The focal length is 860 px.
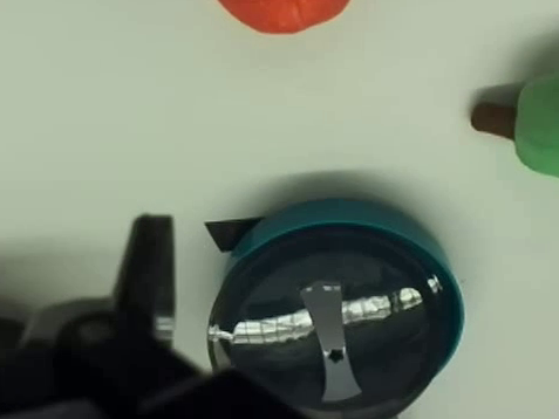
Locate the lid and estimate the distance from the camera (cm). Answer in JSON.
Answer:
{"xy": [333, 320], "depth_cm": 38.9}

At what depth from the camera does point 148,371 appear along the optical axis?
0.11 meters

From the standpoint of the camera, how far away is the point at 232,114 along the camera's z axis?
1.228ft

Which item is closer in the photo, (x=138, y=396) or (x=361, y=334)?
(x=138, y=396)

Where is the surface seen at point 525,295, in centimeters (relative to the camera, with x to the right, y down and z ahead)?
(11.9, 4.1, 42.9)

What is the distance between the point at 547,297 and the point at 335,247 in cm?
11.9

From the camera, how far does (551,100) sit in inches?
13.38

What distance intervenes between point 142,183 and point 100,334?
11.22 inches

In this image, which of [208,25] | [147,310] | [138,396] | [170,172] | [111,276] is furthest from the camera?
[111,276]

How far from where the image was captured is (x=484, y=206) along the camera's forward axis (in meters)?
0.40

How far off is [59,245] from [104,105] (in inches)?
3.25

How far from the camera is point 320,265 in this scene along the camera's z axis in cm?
38.2

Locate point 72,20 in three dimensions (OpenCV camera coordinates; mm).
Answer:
(-87, -80, 352)

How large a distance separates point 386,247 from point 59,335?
27.6 cm

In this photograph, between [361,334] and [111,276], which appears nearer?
[361,334]

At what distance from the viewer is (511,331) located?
17.41 inches

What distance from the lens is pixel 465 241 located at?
0.41 m

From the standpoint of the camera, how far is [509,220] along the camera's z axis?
0.40 meters
